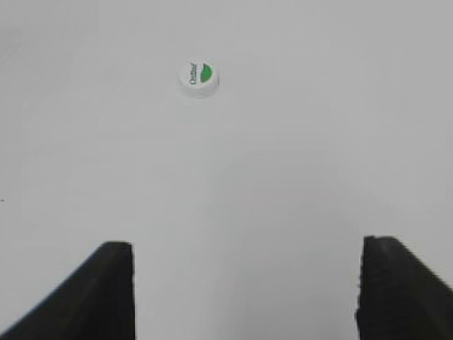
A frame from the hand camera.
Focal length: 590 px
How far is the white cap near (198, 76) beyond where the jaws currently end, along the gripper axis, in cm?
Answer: approx. 35.4 centimeters
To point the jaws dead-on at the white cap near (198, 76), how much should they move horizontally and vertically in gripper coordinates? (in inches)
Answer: left by 1.4 inches and down by 2.4 inches
